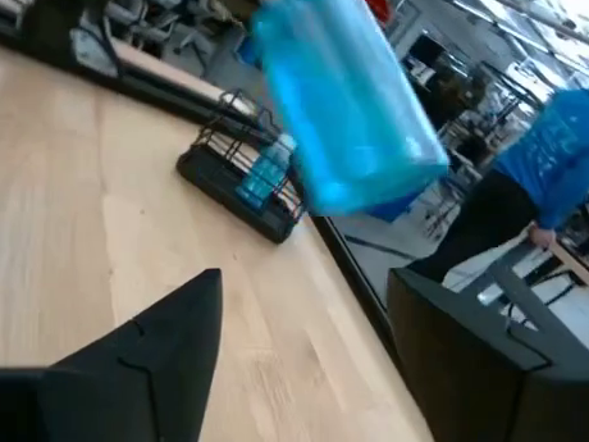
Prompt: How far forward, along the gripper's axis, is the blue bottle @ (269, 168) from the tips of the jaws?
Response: 35.8 centimetres

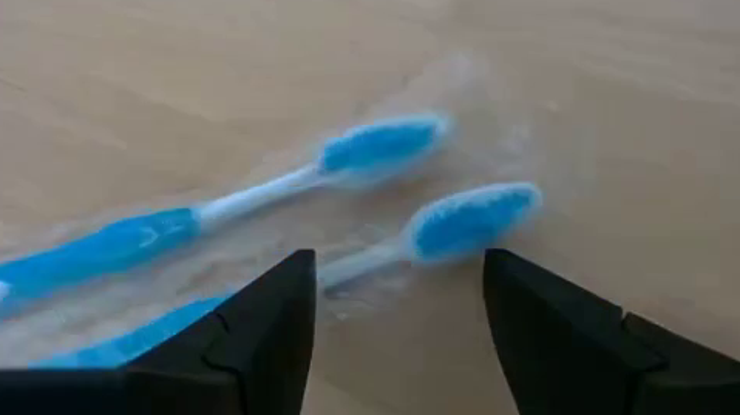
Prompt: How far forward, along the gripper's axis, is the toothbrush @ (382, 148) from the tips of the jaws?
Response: 2.6 centimetres

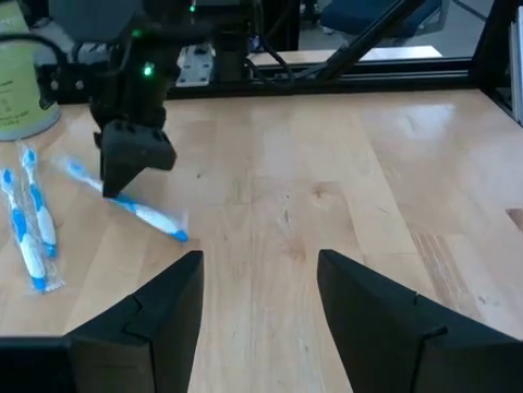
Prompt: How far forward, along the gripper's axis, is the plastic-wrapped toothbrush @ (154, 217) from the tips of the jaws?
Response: 21.4 centimetres

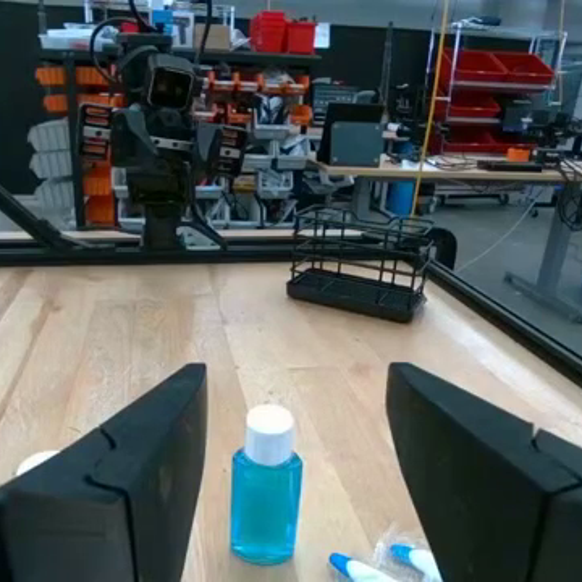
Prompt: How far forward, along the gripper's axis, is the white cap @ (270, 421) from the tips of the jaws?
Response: 12.4 centimetres

